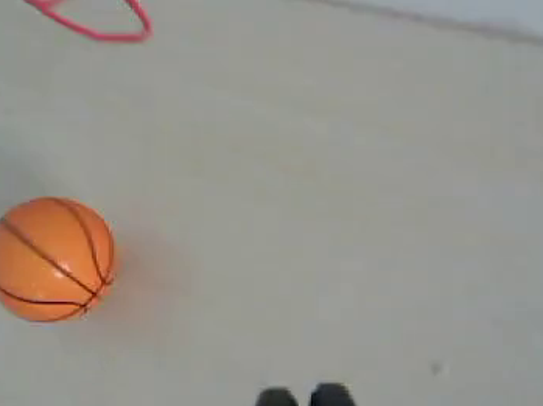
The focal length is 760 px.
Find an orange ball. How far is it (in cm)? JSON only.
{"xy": [49, 263], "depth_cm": 32.9}
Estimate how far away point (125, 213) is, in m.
0.397
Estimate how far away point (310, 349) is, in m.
0.327
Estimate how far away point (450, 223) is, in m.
0.314
